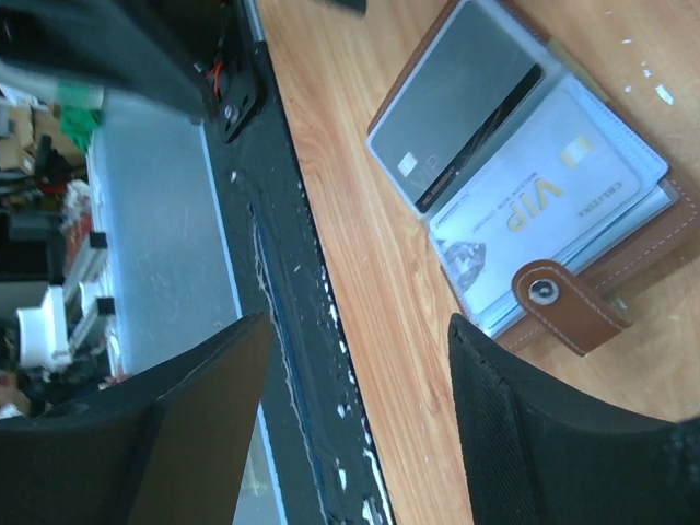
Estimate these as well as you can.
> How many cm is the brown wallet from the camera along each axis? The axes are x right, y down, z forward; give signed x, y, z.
(6.9, 1.9, 16.2)
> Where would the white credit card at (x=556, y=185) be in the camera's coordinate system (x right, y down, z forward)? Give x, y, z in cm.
(7.2, -2.9, 18.4)
